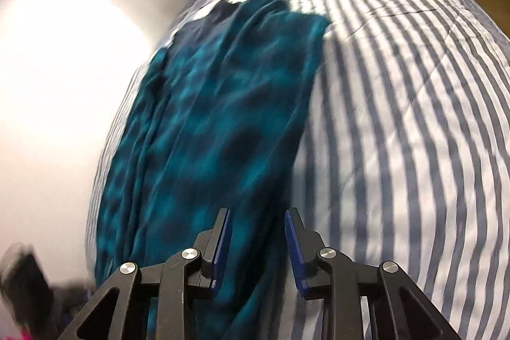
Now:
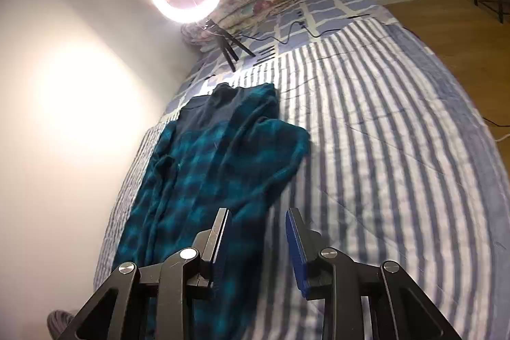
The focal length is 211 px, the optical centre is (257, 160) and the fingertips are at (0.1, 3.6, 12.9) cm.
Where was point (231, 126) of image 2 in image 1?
[235, 23]
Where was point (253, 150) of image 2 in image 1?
[264, 38]
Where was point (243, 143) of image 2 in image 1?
[251, 35]
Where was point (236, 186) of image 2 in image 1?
[243, 79]
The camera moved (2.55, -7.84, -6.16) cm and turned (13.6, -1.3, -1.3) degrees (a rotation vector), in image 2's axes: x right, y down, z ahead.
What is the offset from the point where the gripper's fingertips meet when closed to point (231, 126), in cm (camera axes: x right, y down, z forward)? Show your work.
In image 1: (235, 23)
Lens distortion: too large to triangulate
Estimated depth ≈ 37.0 cm
Right of the camera ≈ -4.7 cm
Down from the camera ≈ -6.1 cm
From the fingertips = (right, down, depth) - fingertips = (-4.7, -6.1, 37.0) - (0.1, 3.6, 12.9) = (-4.8, -9.7, 24.1) cm
Is that point where the fingertips would close? no
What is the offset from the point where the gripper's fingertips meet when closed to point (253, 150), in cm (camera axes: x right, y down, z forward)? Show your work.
In image 1: (264, 38)
Lens distortion: too large to triangulate
Estimated depth ≈ 33.1 cm
Right of the camera = (x - centre x) × depth / focal length = (253 - 257) × 33.1 / 211 = -0.6 cm
Down from the camera = (y - centre y) × depth / focal length = (150 - 160) × 33.1 / 211 = -1.6 cm
From the fingertips = (right, down, depth) - fingertips = (-0.6, -1.6, 33.1) - (0.1, 3.6, 12.9) = (-0.7, -5.2, 20.2) cm
Is that point where the fingertips would close? no
